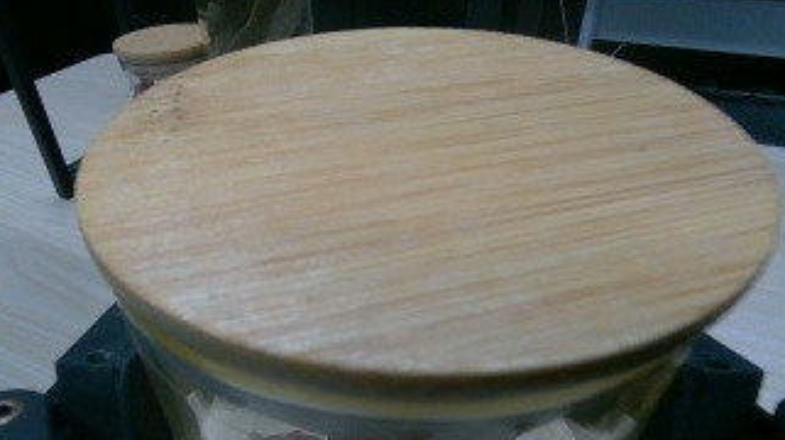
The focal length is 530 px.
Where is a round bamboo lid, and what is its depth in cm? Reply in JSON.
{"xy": [426, 191], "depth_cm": 5.5}
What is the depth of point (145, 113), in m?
0.069
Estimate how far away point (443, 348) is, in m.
0.040
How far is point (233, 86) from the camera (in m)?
0.075
